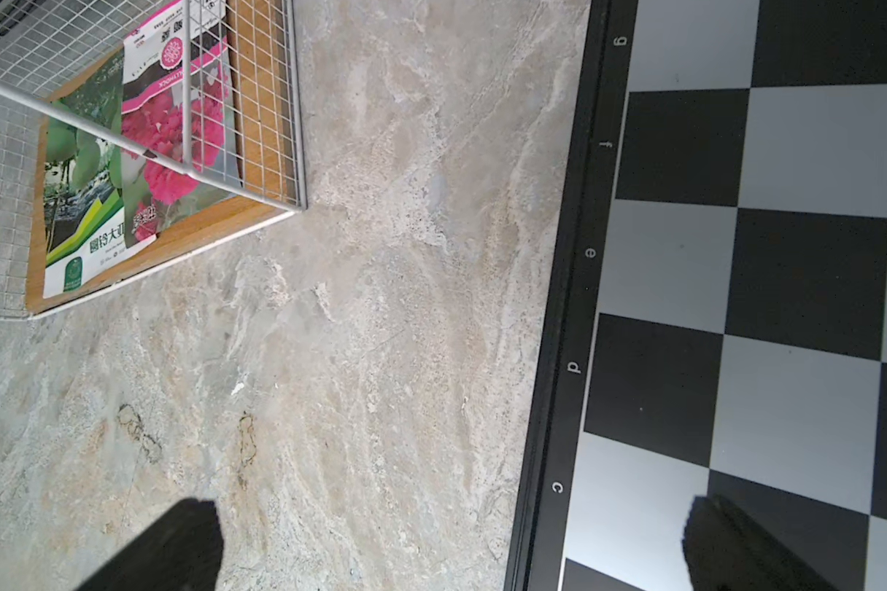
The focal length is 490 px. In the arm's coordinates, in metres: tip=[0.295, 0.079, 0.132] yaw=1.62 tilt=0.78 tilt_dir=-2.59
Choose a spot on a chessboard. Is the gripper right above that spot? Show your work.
Chessboard: at (829, 153)
Spot straight below the gripper: (557, 444)
Error right in the image: about 0.091 m
Error up in the image: about 0.091 m
Image right, in the arm's axes = (cos(yaw), sin(yaw)) = (cos(1.62), sin(1.62)) = (-0.049, 0.999)
Image up, in the arm's axes = (-sin(yaw), cos(yaw)) = (-0.999, -0.049)
Move = error right * image right + error up * image up = 0.091 * (-0.049, 0.999) + 0.091 * (-0.999, -0.049) = (-0.095, 0.086) m
New position = tip + move = (0.295, 0.079) + (-0.095, 0.086) = (0.200, 0.165) m
Length of the move = sqrt((-0.095)^2 + 0.086^2) = 0.128 m
Lined up (within 0.02 m)? 0.128 >= 0.02, so no
